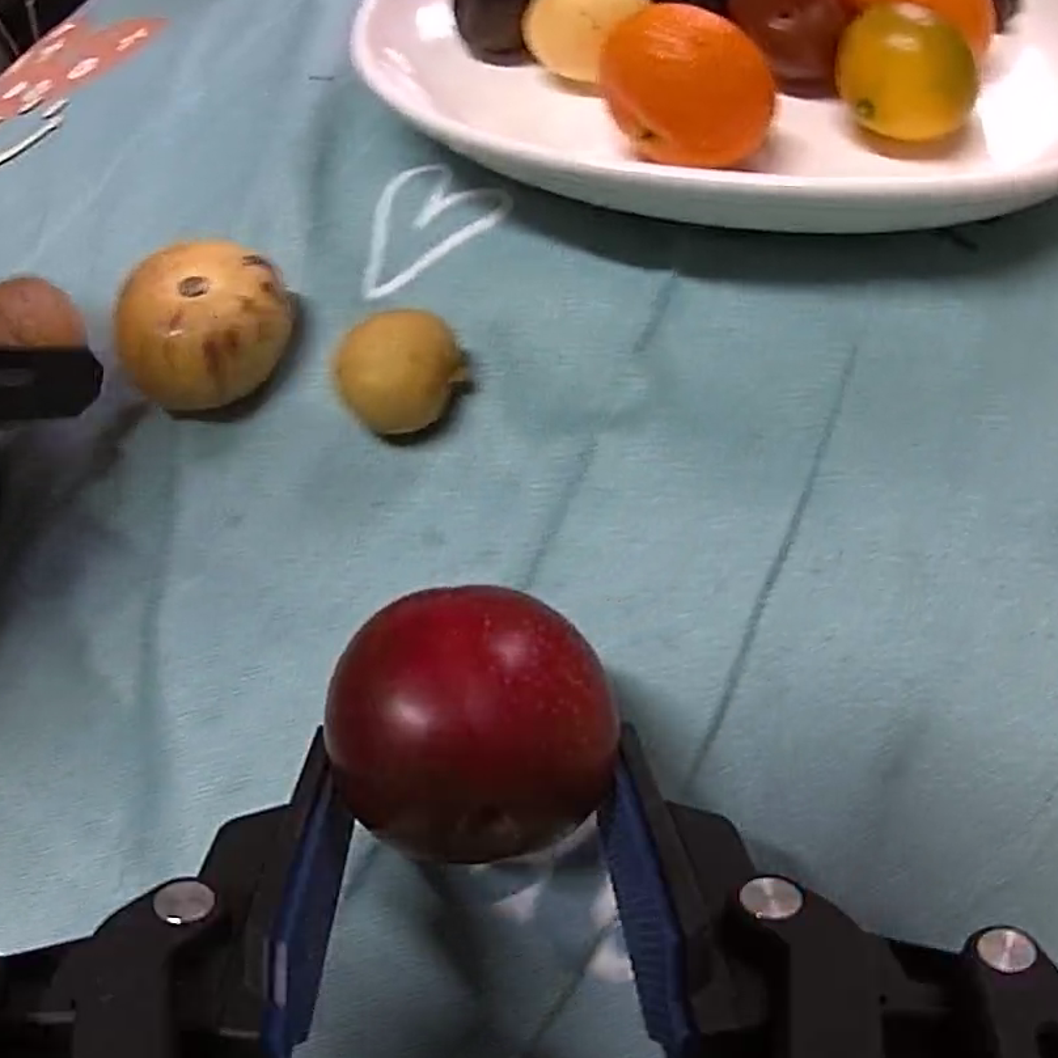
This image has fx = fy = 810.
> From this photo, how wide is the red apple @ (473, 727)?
1.5 inches.
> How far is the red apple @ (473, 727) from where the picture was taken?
3.9 inches.
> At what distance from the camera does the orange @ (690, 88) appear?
6.2 inches.
